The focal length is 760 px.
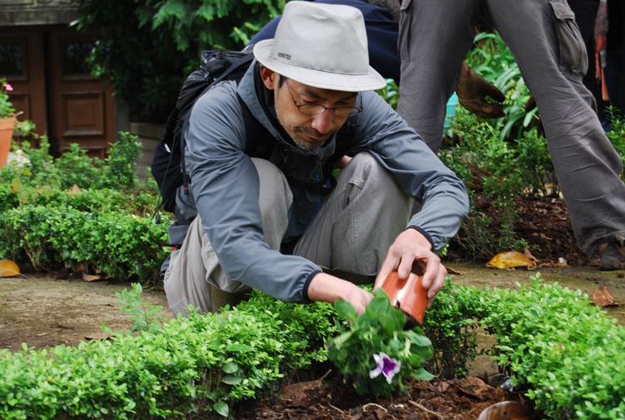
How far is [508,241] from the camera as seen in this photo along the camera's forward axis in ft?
14.5

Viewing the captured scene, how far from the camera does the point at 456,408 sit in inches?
89.8

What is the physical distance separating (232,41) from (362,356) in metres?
6.61

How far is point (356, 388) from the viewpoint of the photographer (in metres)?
2.26

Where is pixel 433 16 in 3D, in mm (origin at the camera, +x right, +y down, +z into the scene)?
(601, -961, 3785)

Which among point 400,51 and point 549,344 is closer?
point 549,344

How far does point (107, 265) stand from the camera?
4293 millimetres

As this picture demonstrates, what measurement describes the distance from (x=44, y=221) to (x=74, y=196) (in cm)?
78

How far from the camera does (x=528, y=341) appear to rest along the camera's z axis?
2324mm

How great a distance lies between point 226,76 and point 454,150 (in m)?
2.34

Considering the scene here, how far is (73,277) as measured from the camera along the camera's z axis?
4.45 metres

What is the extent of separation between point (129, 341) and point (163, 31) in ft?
21.8

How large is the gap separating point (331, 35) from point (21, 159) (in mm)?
7379

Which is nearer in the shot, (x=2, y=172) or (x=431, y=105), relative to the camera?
(x=431, y=105)

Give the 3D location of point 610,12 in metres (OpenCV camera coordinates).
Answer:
(1.88, -1.24, 4.80)

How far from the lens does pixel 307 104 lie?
2476mm

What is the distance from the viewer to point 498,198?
4535 mm

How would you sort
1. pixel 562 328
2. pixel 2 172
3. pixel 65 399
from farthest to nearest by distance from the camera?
pixel 2 172
pixel 562 328
pixel 65 399

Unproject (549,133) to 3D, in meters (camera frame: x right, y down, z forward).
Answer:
(1.16, -0.37, 3.73)

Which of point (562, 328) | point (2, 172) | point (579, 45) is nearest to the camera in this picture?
point (562, 328)

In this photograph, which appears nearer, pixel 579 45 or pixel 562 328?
pixel 562 328

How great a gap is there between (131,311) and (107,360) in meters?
0.38

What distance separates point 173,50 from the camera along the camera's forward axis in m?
9.05
